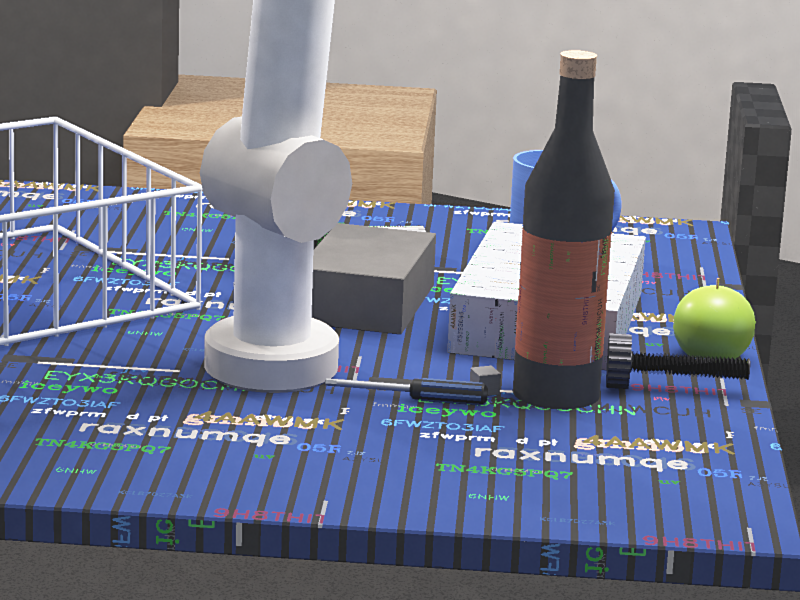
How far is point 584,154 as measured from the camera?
6.417 feet

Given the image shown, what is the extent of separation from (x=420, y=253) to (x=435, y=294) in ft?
0.236

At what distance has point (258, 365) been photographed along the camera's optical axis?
2009mm

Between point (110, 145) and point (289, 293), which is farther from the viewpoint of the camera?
point (110, 145)

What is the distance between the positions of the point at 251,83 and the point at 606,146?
11.162ft

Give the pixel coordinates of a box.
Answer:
(371, 277)

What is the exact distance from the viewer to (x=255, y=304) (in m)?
2.019

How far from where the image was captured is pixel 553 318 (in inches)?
78.19

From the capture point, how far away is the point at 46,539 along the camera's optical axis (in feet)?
5.850

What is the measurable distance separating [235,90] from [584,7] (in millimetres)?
1466

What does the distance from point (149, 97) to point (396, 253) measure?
5.621 ft

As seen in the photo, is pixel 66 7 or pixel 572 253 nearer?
pixel 572 253

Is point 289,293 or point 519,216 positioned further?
point 519,216

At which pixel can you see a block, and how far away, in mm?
(487, 378), 2028 mm

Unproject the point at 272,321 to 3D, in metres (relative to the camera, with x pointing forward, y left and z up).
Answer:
(2.021, 0.110, -0.018)

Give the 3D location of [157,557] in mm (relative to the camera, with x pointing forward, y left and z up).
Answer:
(3611, 372, -395)

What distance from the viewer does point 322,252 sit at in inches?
87.40

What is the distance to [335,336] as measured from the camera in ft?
6.765

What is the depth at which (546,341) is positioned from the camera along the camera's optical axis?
6.542 feet
